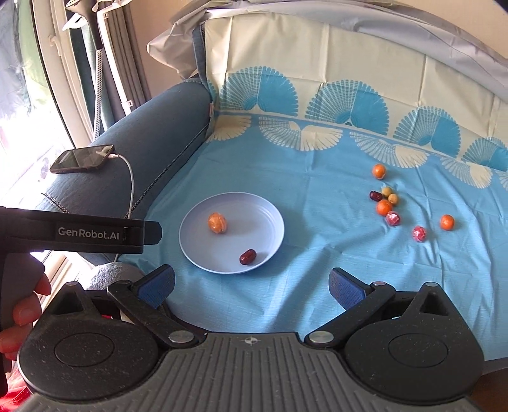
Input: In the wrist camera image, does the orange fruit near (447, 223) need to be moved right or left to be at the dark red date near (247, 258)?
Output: Left.
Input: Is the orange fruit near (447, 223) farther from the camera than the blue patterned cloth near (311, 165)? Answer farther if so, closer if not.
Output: Closer.
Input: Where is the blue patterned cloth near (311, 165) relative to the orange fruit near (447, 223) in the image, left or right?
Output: Left.
